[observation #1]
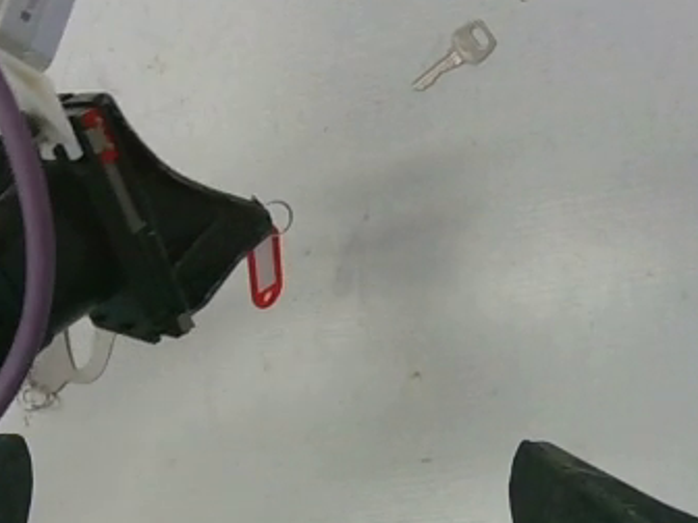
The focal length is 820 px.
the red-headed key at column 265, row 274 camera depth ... 52.5 cm
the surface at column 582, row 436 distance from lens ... 44.4 cm
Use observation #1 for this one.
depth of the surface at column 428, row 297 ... 48.7 cm
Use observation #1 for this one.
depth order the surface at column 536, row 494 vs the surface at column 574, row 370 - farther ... the surface at column 574, row 370
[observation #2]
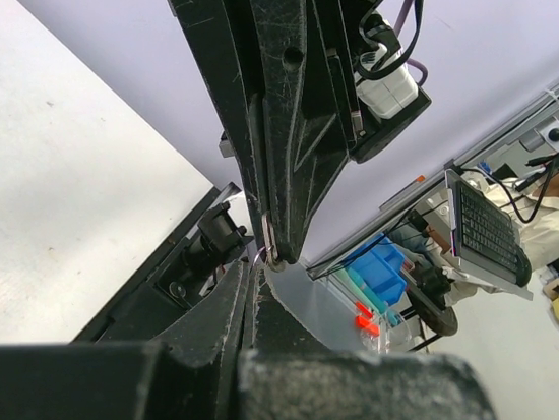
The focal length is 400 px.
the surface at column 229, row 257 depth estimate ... 68.1 cm
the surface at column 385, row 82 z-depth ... 32.2 cm
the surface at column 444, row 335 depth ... 174.3 cm
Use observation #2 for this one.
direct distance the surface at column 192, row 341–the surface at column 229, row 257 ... 61.1 cm
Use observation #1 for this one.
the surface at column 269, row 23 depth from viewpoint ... 55.0 cm
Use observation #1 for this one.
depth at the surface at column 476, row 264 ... 47.8 cm
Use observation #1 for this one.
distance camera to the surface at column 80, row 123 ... 29.1 cm
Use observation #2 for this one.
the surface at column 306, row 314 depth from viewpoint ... 86.4 cm
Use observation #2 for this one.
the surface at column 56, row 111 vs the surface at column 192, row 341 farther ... the surface at column 56, row 111
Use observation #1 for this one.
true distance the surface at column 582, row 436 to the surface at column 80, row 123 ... 30.6 cm
